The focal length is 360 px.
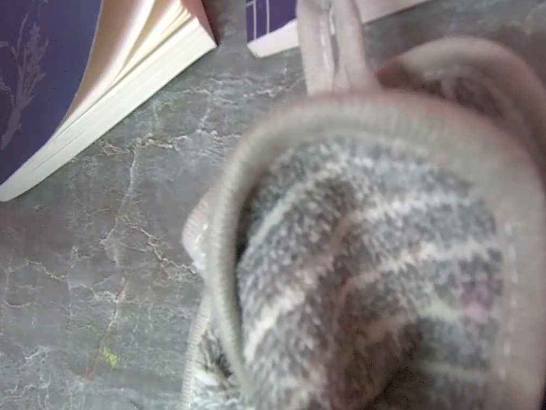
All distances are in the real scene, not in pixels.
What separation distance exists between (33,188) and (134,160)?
0.212 ft

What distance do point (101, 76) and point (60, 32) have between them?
0.036 meters

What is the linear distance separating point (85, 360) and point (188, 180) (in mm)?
82

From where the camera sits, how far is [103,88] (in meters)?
0.159

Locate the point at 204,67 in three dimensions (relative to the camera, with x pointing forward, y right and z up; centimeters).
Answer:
(16.1, -2.7, 5.2)

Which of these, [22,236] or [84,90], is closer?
[84,90]

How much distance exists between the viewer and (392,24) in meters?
0.126

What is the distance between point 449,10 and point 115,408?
180 mm

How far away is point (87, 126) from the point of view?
0.173 metres

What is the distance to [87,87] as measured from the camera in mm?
158

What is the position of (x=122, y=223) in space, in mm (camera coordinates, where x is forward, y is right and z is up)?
(162, -62, -8)

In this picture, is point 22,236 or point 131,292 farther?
point 22,236

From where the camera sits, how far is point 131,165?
168 mm

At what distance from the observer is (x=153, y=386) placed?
13.6 cm

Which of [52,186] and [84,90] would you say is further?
[52,186]

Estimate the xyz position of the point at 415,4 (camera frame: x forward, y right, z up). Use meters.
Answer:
(0.122, 0.048, 0.061)

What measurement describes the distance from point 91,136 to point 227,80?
7.0 cm

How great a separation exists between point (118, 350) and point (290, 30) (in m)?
0.132

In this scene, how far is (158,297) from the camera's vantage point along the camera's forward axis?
0.145 meters

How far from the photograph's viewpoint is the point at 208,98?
156mm

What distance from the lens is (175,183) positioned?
15.4 centimetres
